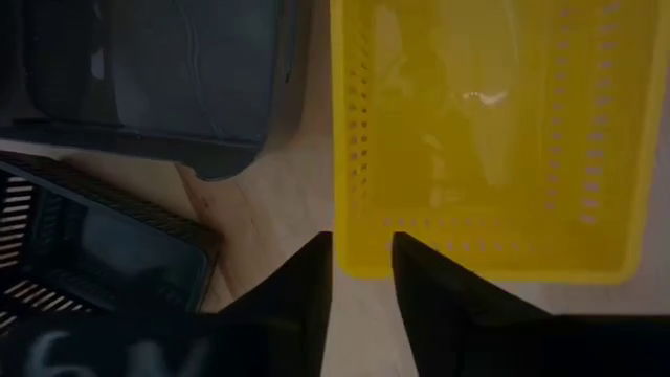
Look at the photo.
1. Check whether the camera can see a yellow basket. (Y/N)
Y
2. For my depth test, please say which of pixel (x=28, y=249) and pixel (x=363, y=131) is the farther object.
Pixel (x=28, y=249) is the farther one.
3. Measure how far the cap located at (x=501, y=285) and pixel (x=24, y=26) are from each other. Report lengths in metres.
No cap in view, so I can't say.
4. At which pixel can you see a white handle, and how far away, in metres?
I can't find the white handle in this picture.
